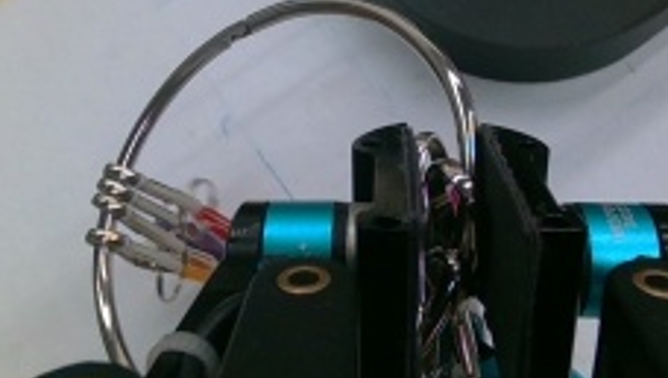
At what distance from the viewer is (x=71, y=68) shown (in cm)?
28.4

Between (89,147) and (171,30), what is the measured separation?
0.202 feet

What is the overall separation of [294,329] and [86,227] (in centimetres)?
21.8

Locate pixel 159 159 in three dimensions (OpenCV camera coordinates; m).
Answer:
(-0.070, -0.012, 0.265)

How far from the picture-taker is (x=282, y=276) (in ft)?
0.238

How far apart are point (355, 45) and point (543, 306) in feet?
0.673

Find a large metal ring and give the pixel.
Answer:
[353,7]

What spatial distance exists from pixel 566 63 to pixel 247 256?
0.193m

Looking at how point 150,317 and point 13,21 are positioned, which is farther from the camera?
point 13,21

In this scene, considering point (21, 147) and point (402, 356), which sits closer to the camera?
point (402, 356)

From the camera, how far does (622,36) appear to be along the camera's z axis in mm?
230

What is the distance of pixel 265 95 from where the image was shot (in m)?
0.268

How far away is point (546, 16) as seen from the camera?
26.0cm

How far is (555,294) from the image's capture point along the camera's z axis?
0.079 m

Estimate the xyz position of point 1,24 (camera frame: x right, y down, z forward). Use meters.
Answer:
(-0.150, -0.075, 0.295)

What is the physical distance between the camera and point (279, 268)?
7.4cm

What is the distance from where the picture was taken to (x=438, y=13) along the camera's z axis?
267mm

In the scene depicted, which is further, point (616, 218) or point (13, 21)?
point (13, 21)
